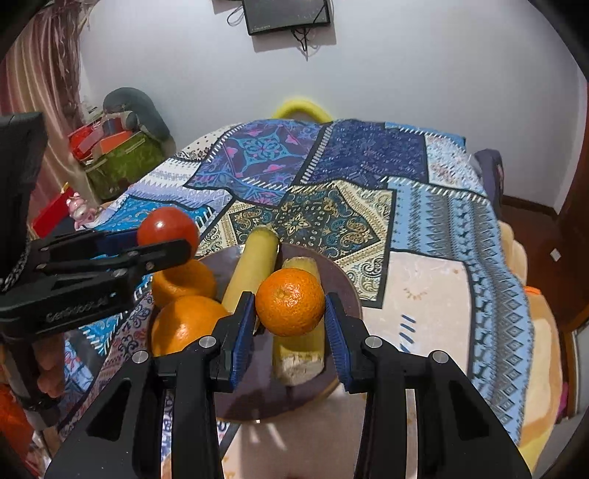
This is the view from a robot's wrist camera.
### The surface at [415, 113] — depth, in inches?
35.0 in

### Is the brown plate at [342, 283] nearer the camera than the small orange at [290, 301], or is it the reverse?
the small orange

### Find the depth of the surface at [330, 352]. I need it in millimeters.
150 mm

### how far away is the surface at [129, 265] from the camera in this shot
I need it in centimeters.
9.7 cm

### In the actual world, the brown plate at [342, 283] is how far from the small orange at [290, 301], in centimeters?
10.5 cm

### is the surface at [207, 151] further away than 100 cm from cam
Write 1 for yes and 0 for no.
0

